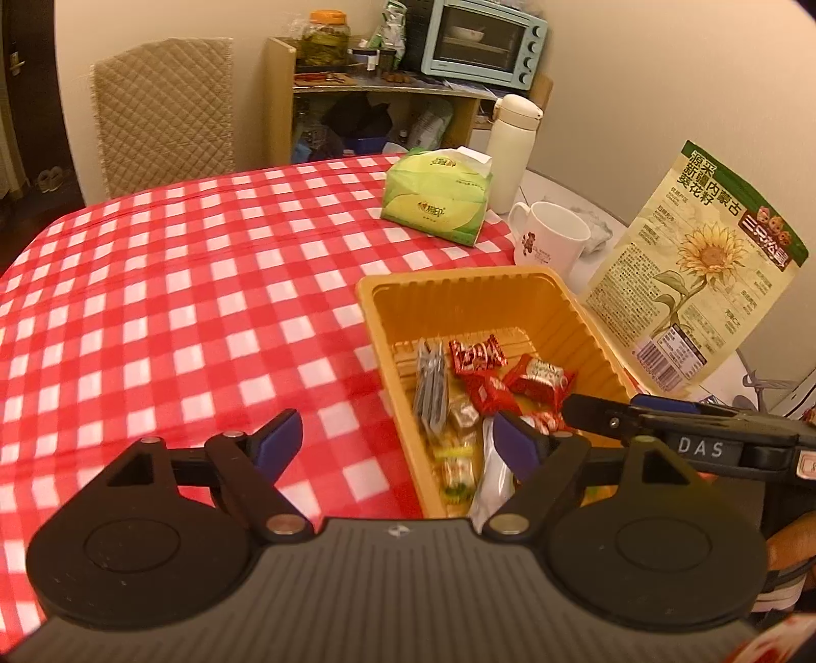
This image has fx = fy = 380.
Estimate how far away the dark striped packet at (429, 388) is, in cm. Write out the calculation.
Physical span ~ 2.5 cm
Endpoints: (416, 388), (448, 388)
Span in pixels = 448 - 416 = 32 px
Distance from the camera = focal length * physical span / span in pixels = 380 * 2.5 / 32 = 29.7 cm
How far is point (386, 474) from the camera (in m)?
0.276
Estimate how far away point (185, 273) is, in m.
0.384
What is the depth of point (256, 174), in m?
0.556
